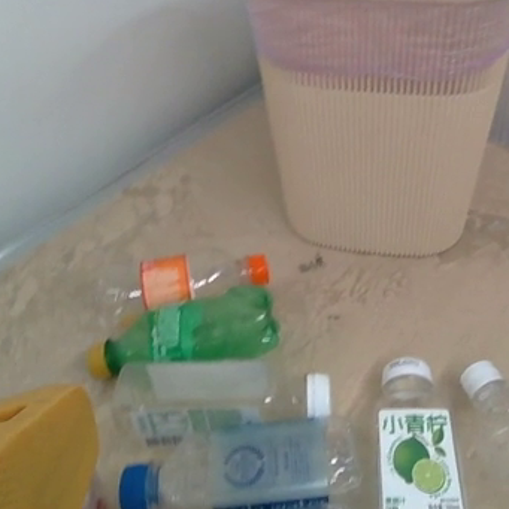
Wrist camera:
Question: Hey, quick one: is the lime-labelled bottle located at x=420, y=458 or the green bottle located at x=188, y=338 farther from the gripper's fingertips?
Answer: the green bottle

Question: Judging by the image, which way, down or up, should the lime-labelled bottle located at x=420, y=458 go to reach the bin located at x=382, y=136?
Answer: up

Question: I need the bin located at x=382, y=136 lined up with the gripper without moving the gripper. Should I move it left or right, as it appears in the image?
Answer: left

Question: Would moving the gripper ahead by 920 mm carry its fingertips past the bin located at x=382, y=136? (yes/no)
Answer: yes

